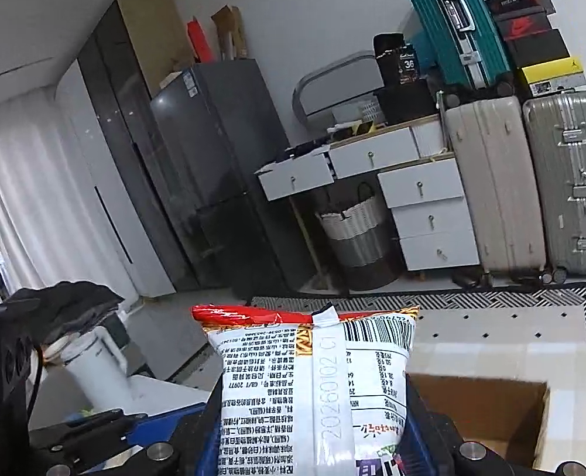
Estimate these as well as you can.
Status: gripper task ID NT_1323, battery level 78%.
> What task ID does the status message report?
The status message reports task ID NT_1323.
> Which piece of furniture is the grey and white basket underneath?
The basket is underneath the white desk.
> How far is the box at <486, 416> from me, looking through this camera? Round it.
Roughly 1 foot.
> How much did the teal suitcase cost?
The photo can't show what the teal suitcase cost, so I can't tell.
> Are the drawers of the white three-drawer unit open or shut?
They are shut.
